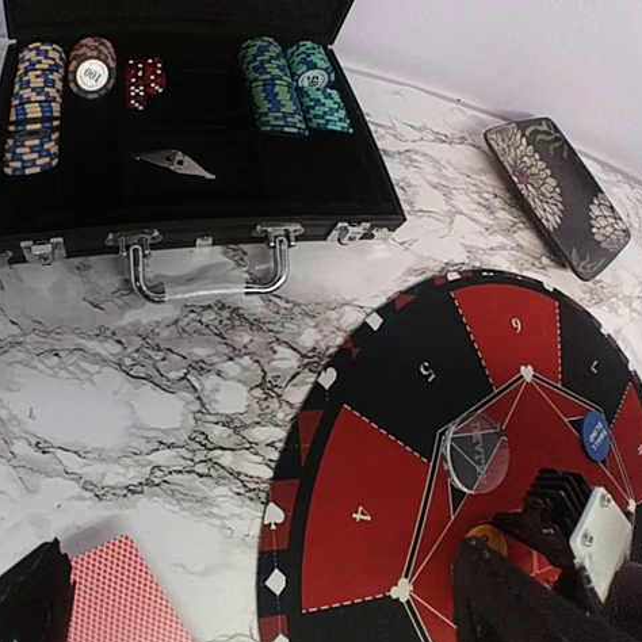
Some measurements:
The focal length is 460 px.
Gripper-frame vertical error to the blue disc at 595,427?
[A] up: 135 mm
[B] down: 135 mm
B

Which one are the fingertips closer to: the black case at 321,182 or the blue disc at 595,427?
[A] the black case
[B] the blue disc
A

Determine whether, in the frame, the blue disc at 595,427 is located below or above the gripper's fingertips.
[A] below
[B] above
B

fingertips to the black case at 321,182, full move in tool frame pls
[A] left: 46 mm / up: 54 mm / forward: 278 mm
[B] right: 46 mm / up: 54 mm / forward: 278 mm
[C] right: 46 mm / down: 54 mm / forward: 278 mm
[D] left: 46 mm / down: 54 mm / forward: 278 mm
B

